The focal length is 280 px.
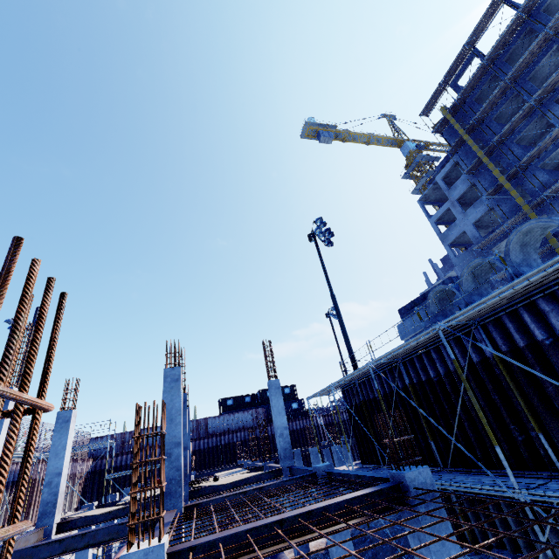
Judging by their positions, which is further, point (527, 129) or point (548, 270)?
point (527, 129)

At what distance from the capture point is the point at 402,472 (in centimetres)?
558

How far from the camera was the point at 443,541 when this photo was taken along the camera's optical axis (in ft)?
16.7

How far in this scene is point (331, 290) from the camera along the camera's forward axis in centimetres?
1939

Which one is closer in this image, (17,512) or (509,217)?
(17,512)

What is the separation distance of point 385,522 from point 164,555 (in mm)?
11299

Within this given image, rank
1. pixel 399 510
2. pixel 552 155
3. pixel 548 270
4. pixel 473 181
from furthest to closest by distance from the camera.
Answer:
pixel 473 181 → pixel 552 155 → pixel 548 270 → pixel 399 510

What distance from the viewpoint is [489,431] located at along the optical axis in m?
6.71

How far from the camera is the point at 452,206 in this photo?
1412 inches

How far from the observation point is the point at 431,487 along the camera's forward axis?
5.51 m

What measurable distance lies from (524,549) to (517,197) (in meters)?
29.1

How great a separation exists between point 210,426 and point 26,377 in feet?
130

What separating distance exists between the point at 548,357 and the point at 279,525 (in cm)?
738

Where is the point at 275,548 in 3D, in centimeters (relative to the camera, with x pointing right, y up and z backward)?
(-7, -446, -464)

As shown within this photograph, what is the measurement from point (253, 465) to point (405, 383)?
15996 millimetres

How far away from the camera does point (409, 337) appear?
16.1 meters

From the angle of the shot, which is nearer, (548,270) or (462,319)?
(548,270)

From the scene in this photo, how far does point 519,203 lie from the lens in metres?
26.5

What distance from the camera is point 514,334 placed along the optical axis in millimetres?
7609

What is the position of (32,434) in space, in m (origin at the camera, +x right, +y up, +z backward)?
(-1.00, -0.63, -1.13)

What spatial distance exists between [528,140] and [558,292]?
34174mm

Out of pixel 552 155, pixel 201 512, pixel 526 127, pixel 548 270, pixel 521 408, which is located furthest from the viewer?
pixel 526 127

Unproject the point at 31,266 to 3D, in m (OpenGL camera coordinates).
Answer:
(-1.05, 0.05, -1.18)
